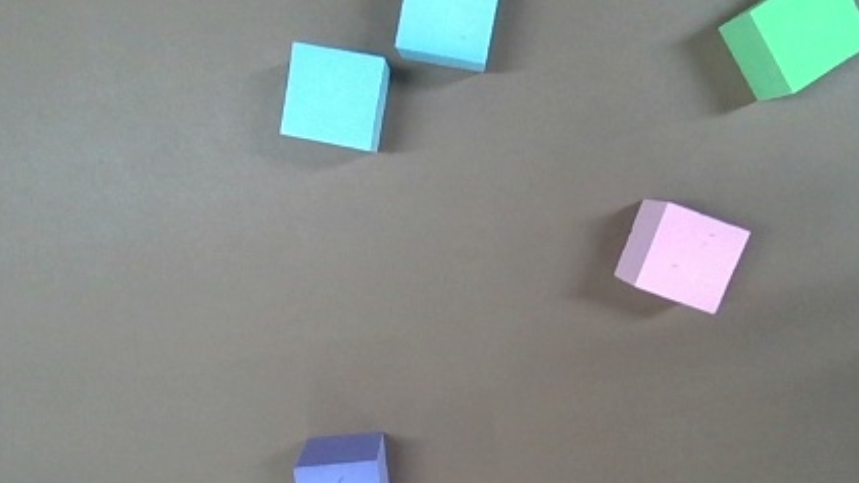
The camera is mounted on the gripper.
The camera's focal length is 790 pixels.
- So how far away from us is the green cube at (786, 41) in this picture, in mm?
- about 499 millimetres
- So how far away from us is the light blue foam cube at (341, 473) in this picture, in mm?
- about 564 millimetres
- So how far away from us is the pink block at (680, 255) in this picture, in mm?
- about 526 millimetres
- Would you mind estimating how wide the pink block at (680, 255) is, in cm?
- about 7.4 centimetres
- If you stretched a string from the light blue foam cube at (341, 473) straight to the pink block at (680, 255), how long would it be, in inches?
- about 11.0 inches
